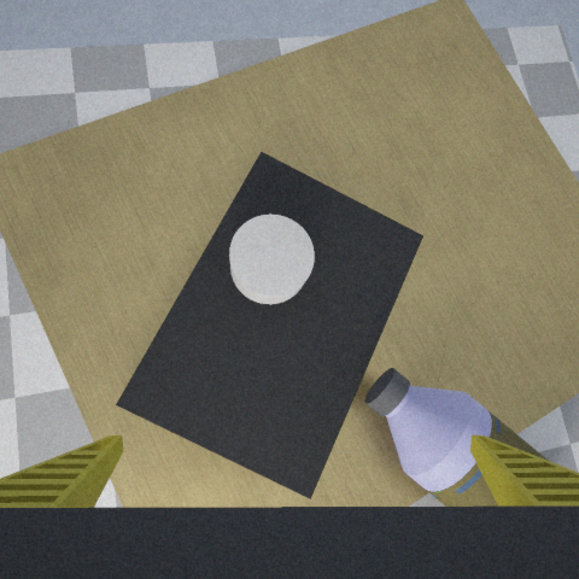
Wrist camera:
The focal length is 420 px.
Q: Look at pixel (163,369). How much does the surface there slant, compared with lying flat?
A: About 0 degrees.
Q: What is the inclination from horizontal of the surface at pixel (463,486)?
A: About 37 degrees.
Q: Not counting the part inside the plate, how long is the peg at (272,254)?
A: About 0.031 meters.
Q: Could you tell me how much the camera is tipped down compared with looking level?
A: About 77 degrees.
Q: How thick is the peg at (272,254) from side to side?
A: About 0.055 meters.
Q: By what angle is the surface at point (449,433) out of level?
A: About 33 degrees.
